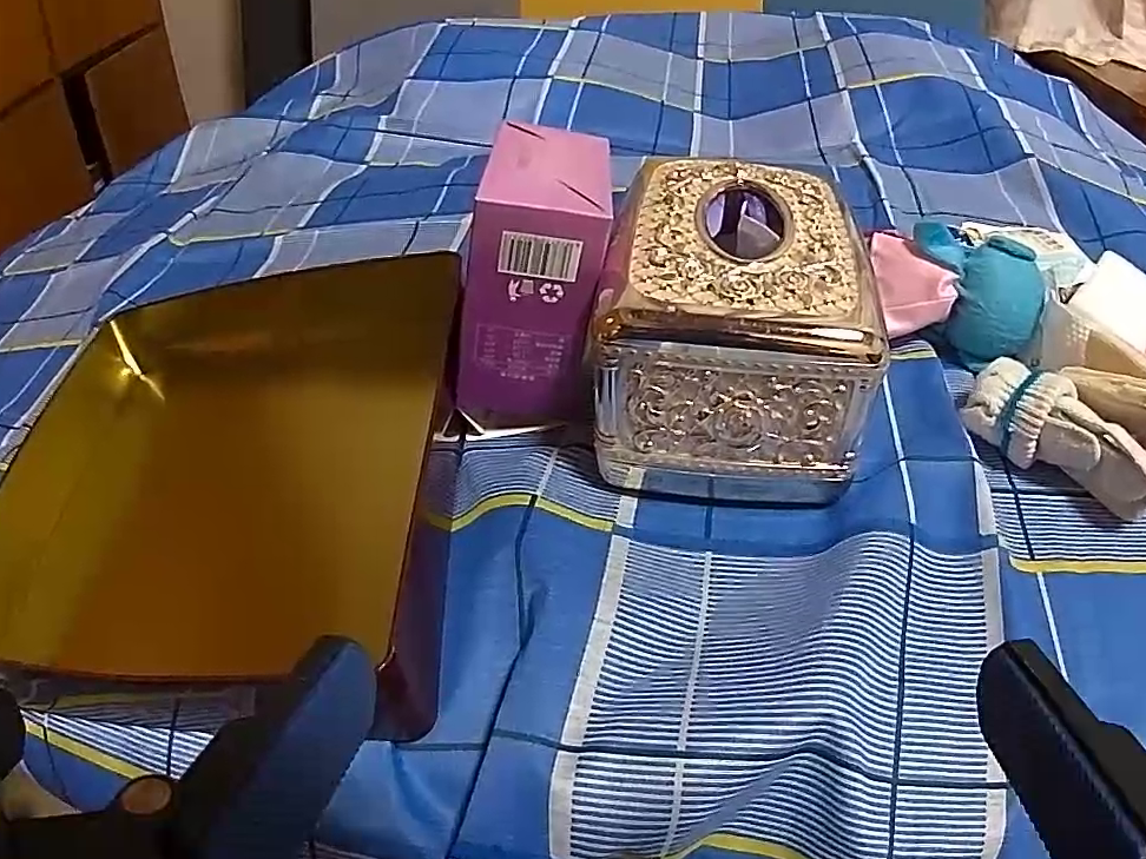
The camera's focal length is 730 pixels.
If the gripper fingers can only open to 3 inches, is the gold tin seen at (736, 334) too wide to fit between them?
Yes.
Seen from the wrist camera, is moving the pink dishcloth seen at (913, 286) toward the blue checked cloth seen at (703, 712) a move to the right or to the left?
left
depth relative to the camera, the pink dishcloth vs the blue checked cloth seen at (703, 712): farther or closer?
farther
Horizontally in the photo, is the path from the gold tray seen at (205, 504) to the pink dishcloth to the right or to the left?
right
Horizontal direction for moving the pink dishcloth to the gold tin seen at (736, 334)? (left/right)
left
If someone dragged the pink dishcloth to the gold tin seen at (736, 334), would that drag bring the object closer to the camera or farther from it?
closer
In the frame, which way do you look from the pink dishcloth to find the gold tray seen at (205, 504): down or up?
down
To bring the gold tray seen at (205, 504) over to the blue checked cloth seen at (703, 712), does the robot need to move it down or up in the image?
down
